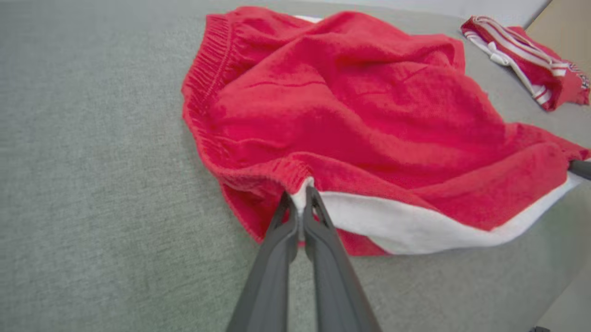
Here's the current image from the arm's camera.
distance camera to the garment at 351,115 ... 0.141 m.
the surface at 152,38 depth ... 0.190 m.
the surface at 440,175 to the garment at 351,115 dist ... 0.085 m.
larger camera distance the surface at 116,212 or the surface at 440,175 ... The surface at 440,175.
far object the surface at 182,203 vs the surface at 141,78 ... The surface at 141,78.
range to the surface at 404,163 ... 0.153 m.
